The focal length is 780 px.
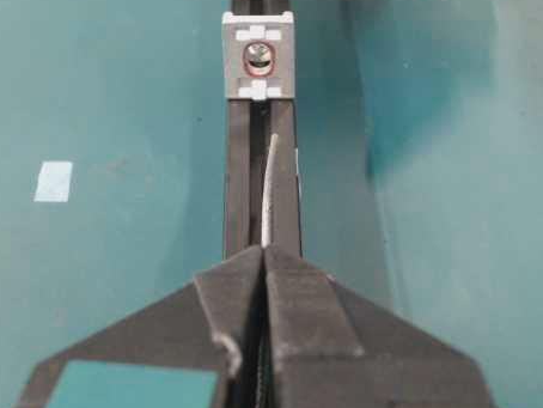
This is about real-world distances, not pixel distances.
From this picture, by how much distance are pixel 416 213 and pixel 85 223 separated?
0.10m

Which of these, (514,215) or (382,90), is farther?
(382,90)

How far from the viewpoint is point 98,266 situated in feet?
0.77

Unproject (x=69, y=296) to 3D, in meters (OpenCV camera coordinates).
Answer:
(-0.059, 0.027, 0.226)

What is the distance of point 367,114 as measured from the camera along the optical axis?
278 millimetres

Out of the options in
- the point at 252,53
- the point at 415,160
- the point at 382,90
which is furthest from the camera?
the point at 382,90

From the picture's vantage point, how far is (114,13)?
315 millimetres

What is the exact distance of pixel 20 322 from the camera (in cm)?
22.0

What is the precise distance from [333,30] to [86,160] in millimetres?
112

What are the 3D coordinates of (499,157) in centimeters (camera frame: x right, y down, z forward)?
(7.7, -1.6, 26.4)

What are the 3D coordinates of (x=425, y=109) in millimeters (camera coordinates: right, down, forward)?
(55, -34, 280)

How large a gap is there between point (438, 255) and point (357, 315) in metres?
0.14

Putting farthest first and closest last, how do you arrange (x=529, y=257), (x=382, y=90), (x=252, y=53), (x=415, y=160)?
(x=382, y=90) > (x=415, y=160) > (x=529, y=257) > (x=252, y=53)

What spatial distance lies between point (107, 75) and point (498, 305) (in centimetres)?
16.2

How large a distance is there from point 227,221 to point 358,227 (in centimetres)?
6.0

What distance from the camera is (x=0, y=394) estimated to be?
205 mm

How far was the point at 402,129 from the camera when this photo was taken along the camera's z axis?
27.3 centimetres

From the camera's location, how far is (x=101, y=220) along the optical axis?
9.63 inches

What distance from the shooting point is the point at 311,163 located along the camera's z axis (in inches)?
10.34

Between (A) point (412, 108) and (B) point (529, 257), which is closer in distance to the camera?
(B) point (529, 257)

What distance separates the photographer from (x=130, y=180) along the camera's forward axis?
0.839 ft

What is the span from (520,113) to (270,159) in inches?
4.54
